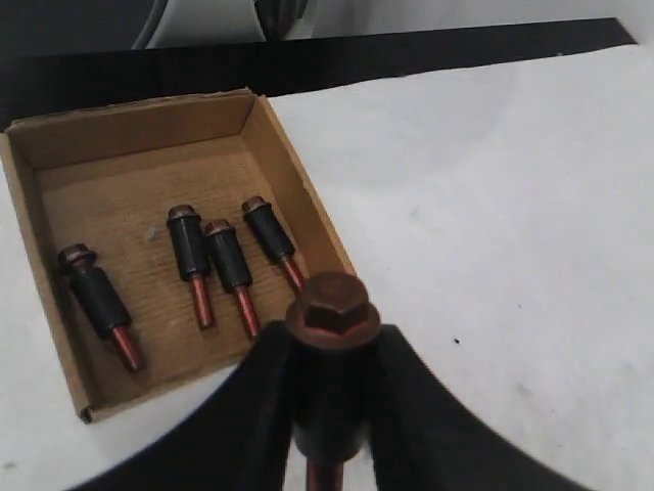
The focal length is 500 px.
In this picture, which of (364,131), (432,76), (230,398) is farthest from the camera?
(432,76)

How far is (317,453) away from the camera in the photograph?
114 millimetres

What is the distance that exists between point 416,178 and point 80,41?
0.265m

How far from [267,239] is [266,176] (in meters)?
0.057

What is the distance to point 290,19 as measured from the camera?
0.490 m

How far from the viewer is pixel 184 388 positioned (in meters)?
0.272

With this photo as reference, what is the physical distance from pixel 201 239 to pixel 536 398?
9.53 inches

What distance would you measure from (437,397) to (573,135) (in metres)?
0.473

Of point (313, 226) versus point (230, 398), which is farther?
point (313, 226)

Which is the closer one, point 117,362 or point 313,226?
point 117,362

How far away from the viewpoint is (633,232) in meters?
0.449

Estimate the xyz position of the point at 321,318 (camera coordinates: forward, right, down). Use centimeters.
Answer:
(10.2, -0.1, 1.9)

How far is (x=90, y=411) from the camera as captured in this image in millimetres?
235

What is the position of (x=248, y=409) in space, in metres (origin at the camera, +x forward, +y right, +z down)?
(0.078, -0.012, 0.029)

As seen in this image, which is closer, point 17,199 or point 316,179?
point 17,199

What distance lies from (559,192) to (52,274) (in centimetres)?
39.1

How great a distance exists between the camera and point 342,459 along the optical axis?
11.5 centimetres

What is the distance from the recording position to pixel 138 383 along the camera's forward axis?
0.868ft

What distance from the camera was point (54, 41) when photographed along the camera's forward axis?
0.357 meters

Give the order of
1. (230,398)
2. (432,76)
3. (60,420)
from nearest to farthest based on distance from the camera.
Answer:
(230,398)
(60,420)
(432,76)

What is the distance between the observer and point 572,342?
0.370m

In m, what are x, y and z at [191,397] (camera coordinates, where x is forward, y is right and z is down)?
(0.271, -0.073, 0.093)

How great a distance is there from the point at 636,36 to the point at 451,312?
502mm
